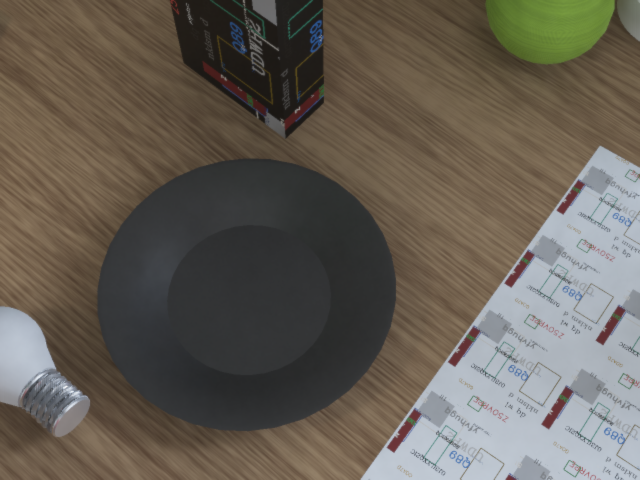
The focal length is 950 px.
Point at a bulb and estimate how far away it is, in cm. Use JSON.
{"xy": [36, 376], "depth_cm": 48.4}
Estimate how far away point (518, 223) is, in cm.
56.3
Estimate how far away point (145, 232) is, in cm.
54.5
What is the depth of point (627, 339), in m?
0.53
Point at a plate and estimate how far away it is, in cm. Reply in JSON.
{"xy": [246, 294], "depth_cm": 53.9}
